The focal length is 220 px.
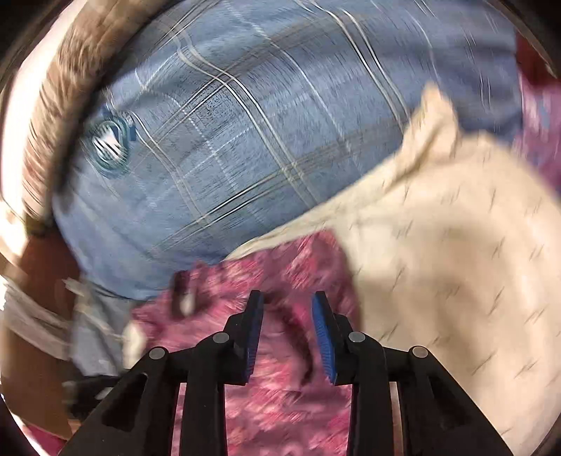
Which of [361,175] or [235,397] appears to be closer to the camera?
[235,397]

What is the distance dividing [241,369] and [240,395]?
18.5cm

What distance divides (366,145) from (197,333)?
0.349 m

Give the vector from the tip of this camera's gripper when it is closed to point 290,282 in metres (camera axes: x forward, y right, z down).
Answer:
(0.112, 0.008, 0.015)

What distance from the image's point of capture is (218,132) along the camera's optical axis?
0.842 feet

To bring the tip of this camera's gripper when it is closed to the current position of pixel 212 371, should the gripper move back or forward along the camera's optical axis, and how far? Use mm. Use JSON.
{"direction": "back", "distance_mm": 71}

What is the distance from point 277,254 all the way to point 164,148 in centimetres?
23.2

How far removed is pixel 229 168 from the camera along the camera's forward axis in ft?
0.929

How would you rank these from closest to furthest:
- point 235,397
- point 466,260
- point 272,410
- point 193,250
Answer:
1. point 466,260
2. point 272,410
3. point 235,397
4. point 193,250

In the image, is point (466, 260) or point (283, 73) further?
point (283, 73)

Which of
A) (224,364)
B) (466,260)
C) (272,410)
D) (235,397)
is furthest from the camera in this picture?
(235,397)

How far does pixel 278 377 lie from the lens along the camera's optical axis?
18.8 cm

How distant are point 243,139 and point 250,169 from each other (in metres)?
0.042

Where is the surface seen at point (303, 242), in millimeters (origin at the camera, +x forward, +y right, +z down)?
(258, 26, 6)

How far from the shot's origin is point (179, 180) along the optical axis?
0.302 metres

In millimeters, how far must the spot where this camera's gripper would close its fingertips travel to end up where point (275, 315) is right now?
111

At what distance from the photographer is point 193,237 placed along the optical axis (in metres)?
0.353

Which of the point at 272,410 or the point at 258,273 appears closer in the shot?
the point at 272,410

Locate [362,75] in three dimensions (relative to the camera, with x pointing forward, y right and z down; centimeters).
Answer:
(18.5, 9.3, -18.7)

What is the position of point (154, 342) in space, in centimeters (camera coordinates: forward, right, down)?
(32.0, -23.8, 19.6)

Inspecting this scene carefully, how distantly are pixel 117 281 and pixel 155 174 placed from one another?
1.170ft

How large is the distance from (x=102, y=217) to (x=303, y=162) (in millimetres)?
435

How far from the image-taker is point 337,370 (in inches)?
2.63

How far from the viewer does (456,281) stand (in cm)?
14.4

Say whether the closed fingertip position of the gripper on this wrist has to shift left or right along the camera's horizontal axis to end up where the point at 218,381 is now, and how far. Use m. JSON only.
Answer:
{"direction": "left", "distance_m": 0.021}

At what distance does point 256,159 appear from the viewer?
10.66 inches

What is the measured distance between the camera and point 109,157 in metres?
0.281
